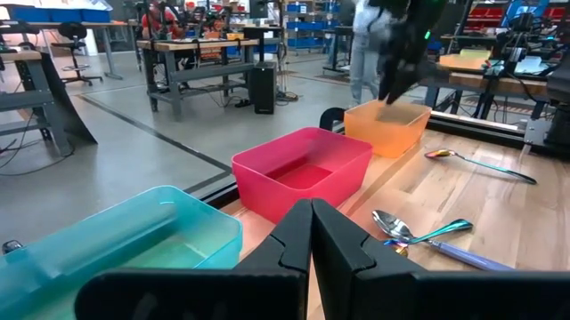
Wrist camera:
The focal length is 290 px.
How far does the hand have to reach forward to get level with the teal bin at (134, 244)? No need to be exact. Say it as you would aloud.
One hundred fifty-two millimetres.

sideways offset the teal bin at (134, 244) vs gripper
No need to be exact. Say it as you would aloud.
Left by one hundred sixty-eight millimetres.

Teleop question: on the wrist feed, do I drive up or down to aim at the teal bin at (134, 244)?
Down.

